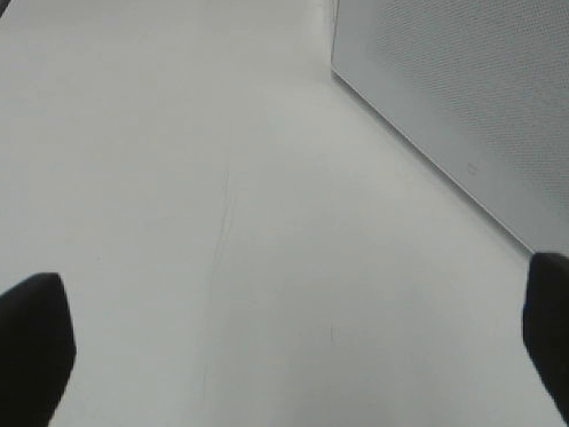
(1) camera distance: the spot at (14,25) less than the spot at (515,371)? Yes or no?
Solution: No.
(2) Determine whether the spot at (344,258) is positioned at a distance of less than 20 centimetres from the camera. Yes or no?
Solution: No.
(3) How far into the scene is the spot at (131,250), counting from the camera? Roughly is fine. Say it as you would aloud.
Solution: Forty-two centimetres.
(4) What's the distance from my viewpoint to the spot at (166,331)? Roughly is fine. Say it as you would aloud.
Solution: Thirty-eight centimetres.
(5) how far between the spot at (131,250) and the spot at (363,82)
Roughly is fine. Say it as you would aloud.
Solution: Twenty-five centimetres.
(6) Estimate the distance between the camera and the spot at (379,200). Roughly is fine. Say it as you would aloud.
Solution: Forty-five centimetres.
